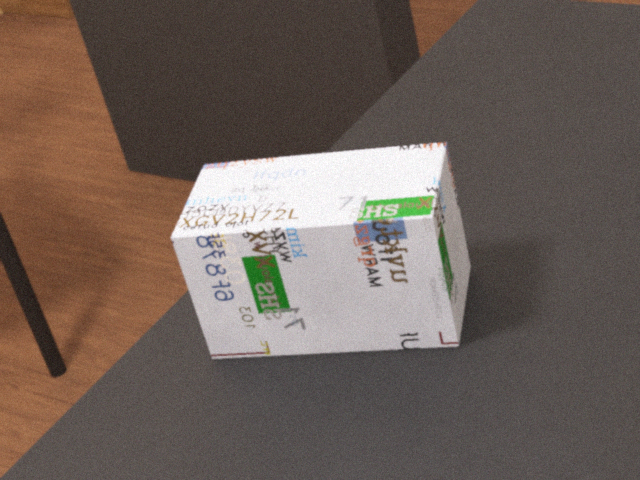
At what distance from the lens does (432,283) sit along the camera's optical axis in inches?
23.79

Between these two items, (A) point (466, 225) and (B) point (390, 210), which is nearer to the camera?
(B) point (390, 210)

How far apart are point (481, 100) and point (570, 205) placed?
0.134 meters

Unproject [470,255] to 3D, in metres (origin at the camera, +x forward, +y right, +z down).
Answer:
(0.682, 0.077, 0.008)

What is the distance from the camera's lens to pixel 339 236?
59.8 centimetres

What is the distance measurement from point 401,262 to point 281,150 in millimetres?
1768

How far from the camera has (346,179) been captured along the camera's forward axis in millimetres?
623

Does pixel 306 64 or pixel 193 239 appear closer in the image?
pixel 193 239

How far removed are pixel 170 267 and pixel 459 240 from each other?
1711 millimetres

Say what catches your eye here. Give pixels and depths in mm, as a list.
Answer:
- box (326, 253): 605 mm

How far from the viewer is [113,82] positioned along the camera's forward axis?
2503 mm

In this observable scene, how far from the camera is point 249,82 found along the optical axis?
2.300 m

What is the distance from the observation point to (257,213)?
0.615m

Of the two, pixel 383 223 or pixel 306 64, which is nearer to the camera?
pixel 383 223

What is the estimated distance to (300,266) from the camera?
2.009 feet

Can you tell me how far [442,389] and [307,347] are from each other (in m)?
0.074

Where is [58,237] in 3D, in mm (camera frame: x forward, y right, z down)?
(2492, -490, -5)

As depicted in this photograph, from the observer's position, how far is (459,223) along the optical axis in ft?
2.132
